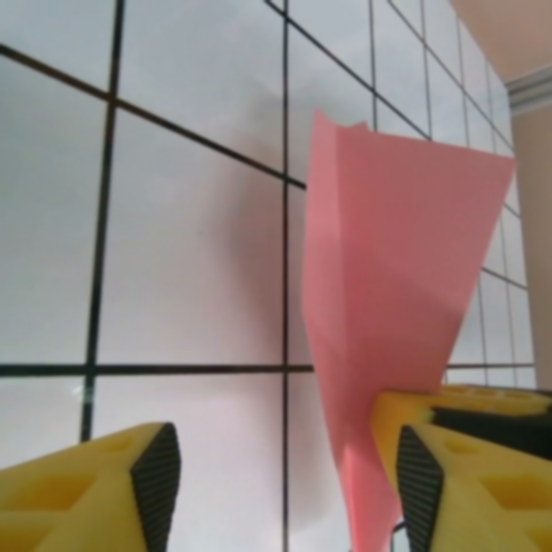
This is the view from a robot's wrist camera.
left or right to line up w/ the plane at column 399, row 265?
right
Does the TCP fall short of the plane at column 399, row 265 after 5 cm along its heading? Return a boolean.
true
